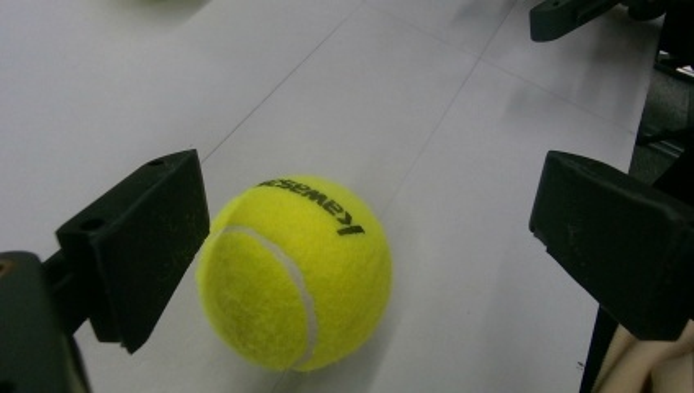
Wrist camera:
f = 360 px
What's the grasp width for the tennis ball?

About 6.1 centimeters.

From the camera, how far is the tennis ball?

About 9.8 centimeters.

